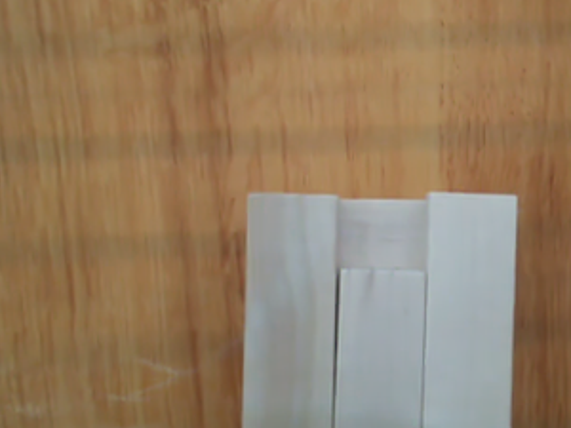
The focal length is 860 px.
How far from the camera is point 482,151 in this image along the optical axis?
13.12 inches

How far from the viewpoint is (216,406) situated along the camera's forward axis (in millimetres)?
339

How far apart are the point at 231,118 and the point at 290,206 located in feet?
0.37

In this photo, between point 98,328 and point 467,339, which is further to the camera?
point 98,328

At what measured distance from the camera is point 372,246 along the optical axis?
9.71 inches

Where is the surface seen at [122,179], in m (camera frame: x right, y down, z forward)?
(-0.062, -0.013, 0.343)

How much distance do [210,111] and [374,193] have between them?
0.232 feet

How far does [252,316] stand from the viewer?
237 mm

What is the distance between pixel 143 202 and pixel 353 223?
12.1 centimetres

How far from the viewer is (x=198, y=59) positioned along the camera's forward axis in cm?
34.2

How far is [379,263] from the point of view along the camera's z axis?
9.66 inches

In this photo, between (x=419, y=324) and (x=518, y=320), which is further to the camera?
(x=518, y=320)

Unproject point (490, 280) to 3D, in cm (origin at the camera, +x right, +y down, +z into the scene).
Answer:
(5.6, 1.8, 23.2)

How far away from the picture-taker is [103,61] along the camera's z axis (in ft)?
1.13

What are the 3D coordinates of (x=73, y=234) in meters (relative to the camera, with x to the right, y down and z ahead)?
(-0.080, 0.008, 0.344)

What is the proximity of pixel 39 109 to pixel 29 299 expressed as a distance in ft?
0.24

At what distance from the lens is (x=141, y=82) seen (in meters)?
0.34

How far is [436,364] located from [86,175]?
171 millimetres

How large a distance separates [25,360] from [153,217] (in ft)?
0.24

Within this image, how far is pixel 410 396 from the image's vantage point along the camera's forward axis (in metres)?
0.23

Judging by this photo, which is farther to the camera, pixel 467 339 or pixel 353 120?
pixel 353 120
